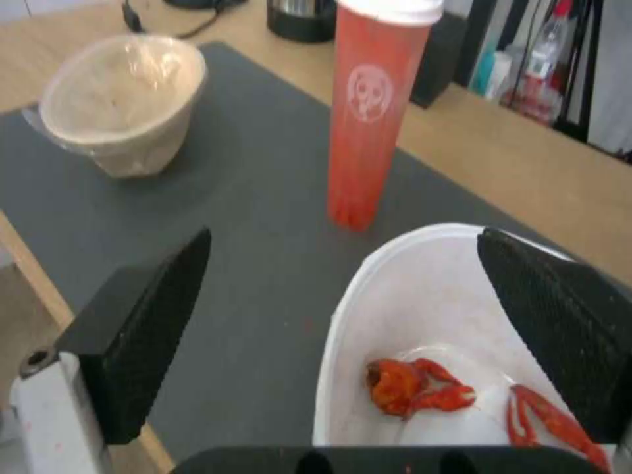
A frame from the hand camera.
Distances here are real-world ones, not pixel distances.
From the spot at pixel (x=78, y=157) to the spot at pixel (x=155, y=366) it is 39.3 cm.
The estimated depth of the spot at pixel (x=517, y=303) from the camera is 10.2 cm.
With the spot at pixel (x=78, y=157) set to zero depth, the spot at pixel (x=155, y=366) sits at -29.3 cm.
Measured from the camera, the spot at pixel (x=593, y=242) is 39.6 cm away.
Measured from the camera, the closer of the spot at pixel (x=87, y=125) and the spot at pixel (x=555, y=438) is the spot at pixel (x=555, y=438).
